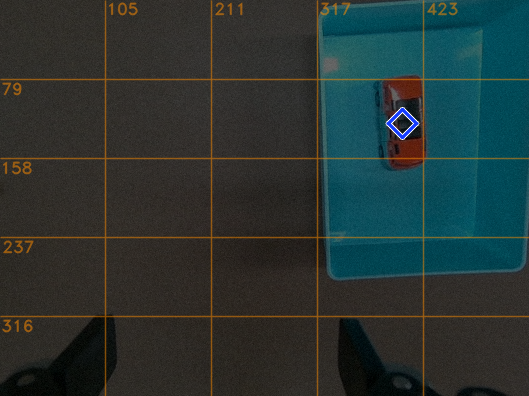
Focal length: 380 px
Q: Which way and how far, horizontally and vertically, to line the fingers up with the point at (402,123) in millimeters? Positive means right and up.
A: [199, 107]
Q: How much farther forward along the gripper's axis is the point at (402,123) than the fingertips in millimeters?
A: 324
